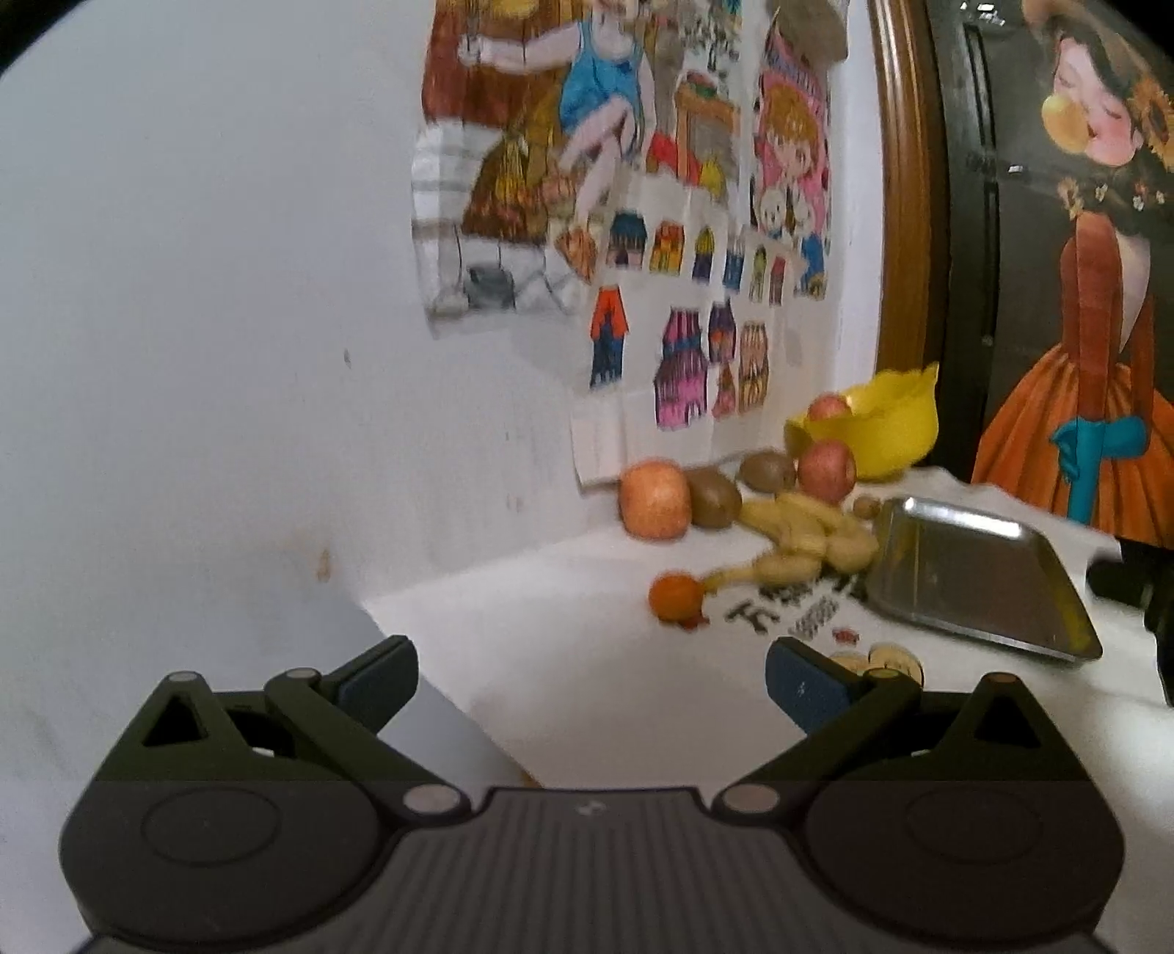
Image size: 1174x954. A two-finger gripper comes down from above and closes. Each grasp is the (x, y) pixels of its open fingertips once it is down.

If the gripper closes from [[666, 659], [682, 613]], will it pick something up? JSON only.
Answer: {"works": false, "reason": "finger_hits_object"}

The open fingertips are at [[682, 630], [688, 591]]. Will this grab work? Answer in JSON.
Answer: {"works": true}

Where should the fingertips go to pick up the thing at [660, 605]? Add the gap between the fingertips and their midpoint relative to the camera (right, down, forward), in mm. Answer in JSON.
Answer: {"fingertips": [[621, 592], [730, 623]], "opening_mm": 74, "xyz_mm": [52, 62, 334]}

